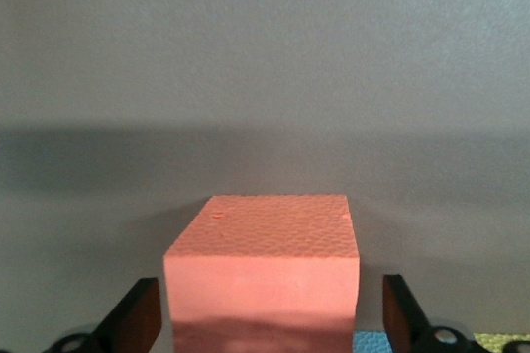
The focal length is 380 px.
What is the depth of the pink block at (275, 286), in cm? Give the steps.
True span ≈ 5.7 cm
Edge pixels: (166, 286), (357, 286)
Span in the image = 357 - 166 = 191 px
Distance = focal length * true span / span in the image = 380 * 5.7 / 191 = 11.3 cm
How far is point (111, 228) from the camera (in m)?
0.18
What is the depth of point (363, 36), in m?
0.16
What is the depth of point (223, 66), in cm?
16.3
